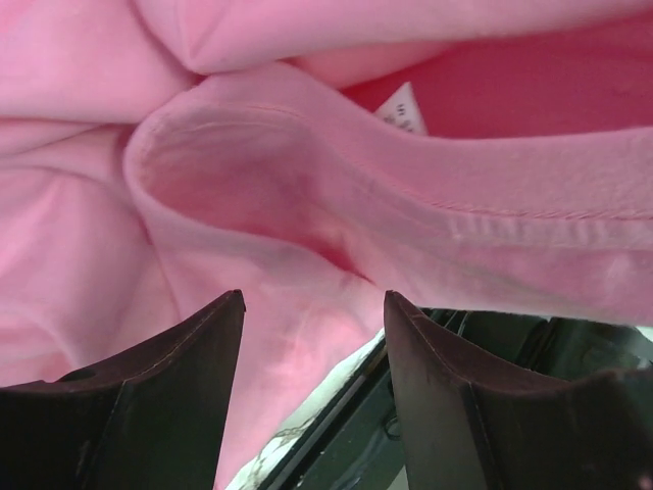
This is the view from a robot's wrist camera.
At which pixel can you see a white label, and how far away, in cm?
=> x=405, y=109, 11.8 centimeters
